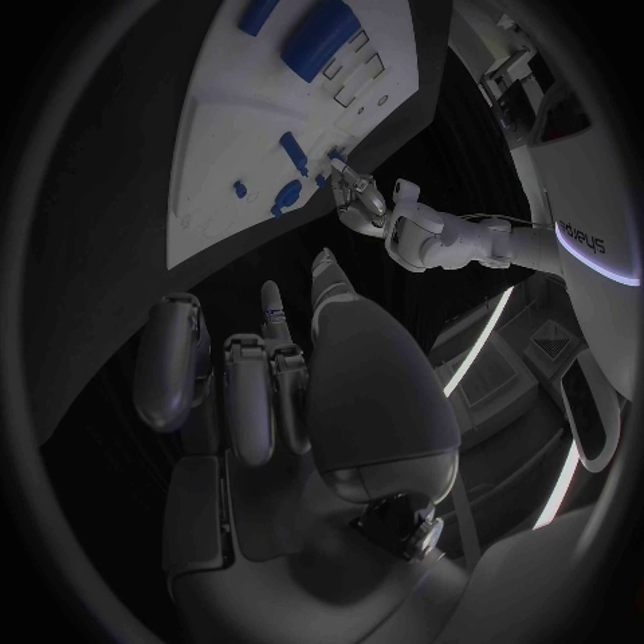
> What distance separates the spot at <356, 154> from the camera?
That's 38.3 cm.
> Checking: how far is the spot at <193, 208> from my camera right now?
The depth is 15.4 cm.
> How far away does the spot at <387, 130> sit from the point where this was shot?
Roughly 33.7 cm from the viewpoint.
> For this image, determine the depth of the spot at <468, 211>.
Its depth is about 92.8 cm.
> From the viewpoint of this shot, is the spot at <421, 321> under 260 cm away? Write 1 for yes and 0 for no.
1
